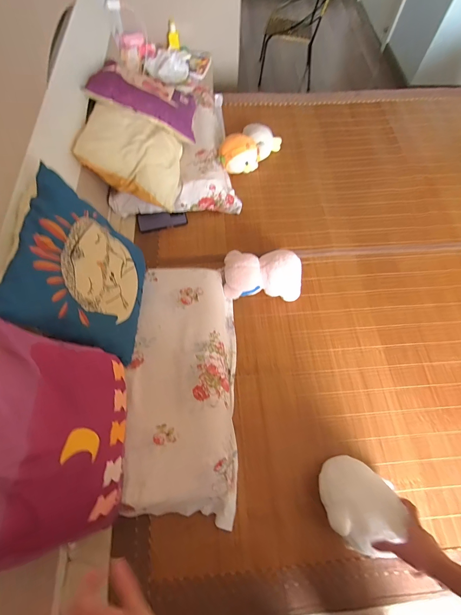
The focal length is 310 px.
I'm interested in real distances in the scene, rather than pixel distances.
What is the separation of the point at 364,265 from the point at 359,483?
664mm

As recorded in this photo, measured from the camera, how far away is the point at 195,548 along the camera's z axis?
68.1cm

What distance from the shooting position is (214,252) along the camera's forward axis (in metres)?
1.018

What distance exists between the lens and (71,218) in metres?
0.645

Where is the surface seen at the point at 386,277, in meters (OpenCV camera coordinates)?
(0.492, -0.094, 0.970)

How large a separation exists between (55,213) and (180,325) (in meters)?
0.378

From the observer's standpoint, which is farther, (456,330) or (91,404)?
(456,330)

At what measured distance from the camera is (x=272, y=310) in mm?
932

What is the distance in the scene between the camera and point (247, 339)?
887 mm

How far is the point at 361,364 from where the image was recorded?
86.4 cm

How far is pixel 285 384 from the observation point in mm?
834

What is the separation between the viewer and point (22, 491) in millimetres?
429

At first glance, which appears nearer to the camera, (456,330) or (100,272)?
(100,272)

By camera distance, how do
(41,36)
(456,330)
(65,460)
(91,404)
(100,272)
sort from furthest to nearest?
(456,330) → (41,36) → (100,272) → (91,404) → (65,460)

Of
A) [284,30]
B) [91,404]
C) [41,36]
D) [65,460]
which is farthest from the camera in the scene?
[284,30]

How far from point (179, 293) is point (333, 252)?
0.527 meters

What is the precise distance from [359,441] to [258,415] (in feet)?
0.850

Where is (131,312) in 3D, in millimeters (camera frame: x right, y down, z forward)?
(-238, 12, 745)

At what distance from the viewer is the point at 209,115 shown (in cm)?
124.5

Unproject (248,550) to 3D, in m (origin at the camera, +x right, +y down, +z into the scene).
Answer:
(0.039, 0.534, 0.675)

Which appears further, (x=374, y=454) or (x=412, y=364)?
(x=412, y=364)

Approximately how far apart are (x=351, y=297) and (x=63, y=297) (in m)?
0.772

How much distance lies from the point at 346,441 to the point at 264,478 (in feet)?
0.738
